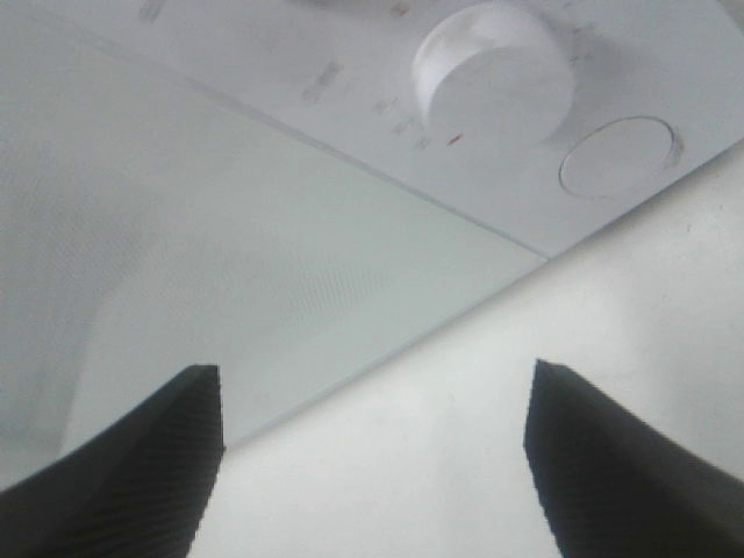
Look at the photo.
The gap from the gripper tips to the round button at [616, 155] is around 0.116 meters.
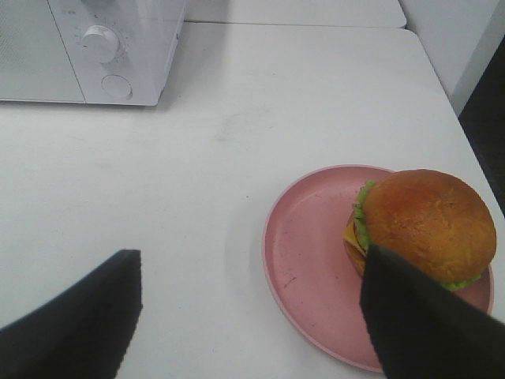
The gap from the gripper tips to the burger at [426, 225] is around 0.231 meters.
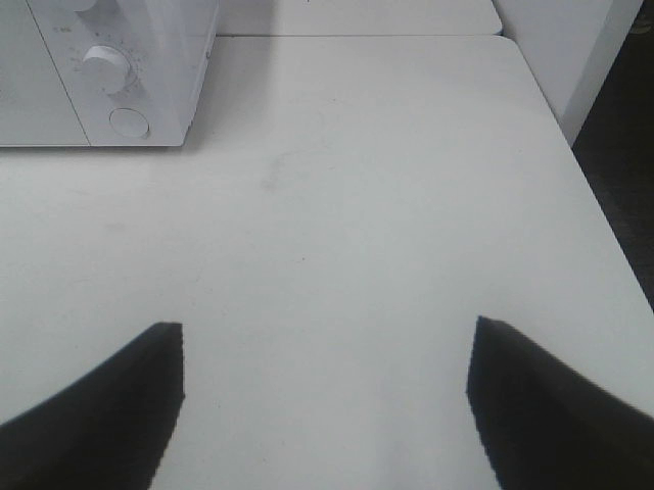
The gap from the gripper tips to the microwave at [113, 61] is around 0.393 meters.
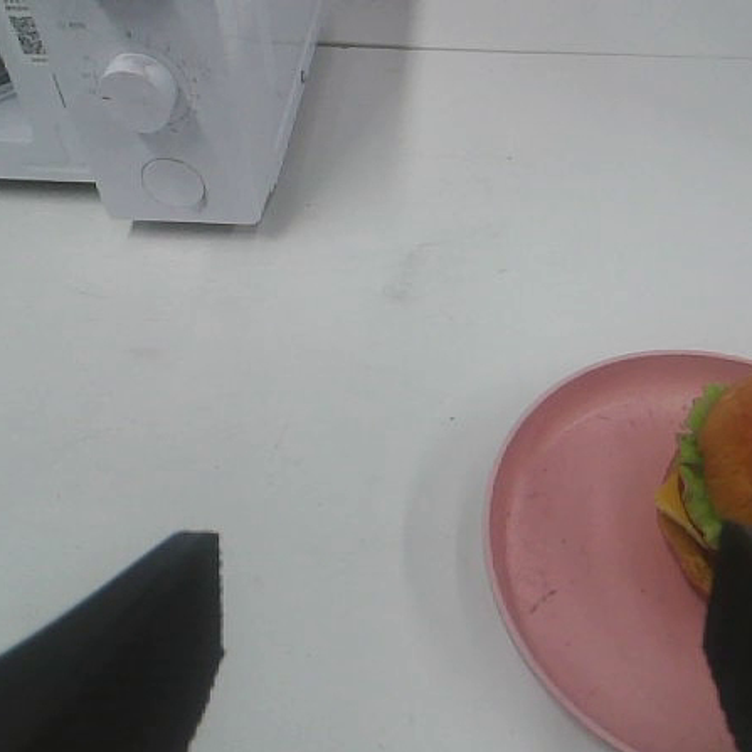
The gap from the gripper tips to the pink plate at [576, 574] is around 0.275 meters.
